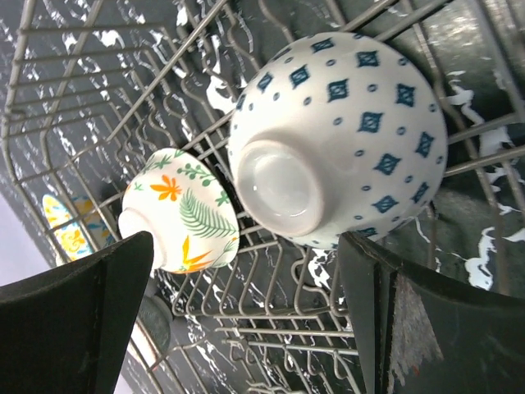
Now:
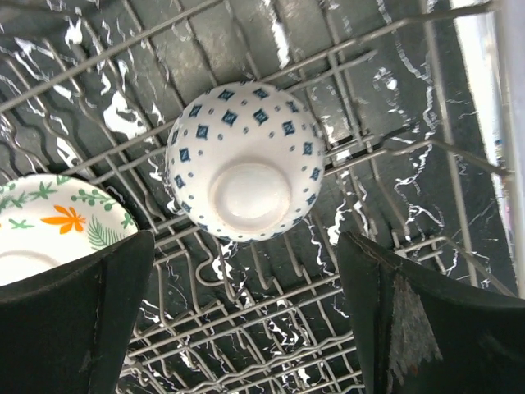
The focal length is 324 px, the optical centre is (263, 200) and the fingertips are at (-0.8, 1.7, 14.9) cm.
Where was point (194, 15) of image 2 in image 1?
out of view
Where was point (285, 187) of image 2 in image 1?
[315, 177]
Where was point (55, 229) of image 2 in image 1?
[156, 195]
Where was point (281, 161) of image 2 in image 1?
[317, 139]
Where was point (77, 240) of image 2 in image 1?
[170, 208]
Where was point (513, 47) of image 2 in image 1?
out of view
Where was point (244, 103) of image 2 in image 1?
[287, 61]
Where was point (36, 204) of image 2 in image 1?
[153, 172]
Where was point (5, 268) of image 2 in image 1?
[123, 219]
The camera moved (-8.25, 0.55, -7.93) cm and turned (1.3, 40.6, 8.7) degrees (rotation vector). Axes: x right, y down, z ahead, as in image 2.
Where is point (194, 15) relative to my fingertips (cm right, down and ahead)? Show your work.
Same point in image 1: out of view, so can't triangulate
Depth ≈ 20.7 cm
Right of the camera = (x - centre x) · depth / focal length = (194 - 263) · 20.7 / 324 = -4.4 cm
Down from the camera = (y - centre y) · depth / focal length = (15 - 200) · 20.7 / 324 = -11.8 cm
From the fingertips = (right, down, depth) - fingertips = (-4.4, -11.8, 20.7) - (-0.8, 1.7, 14.9) = (-3.6, -13.5, 5.8) cm
Between the fingers? no
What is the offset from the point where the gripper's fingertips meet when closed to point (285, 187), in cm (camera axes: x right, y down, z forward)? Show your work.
Same point in image 1: (315, 177)
Lens distortion: small
Without the rotation = (315, 177) rotated by (-1.3, -40.6, -8.7) degrees = (61, 193)
Disparity in x = 61 - 285 = -224 px
Pixels from centre = 61 - 263 = -202 px
Depth = (focal length · move right - pixels from centre · move ahead) / disparity = (324 · (-8.25) - (-202) · (-7.93)) / (-224) = (-2673 - 1601.86) / (-224) = -4274.86 / (-224) = 19.1 cm
Right of the camera = (x - centre x) · depth / focal length = (285 - 263) · 19.1 / 324 = 1.3 cm
Down from the camera = (y - centre y) · depth / focal length = (187 - 200) · 19.1 / 324 = -0.8 cm
From the fingertips = (right, down, depth) - fingertips = (1.3, -0.8, 19.1) - (-0.8, 1.7, 14.9) = (2.1, -2.5, 4.2) cm
Between the fingers? no
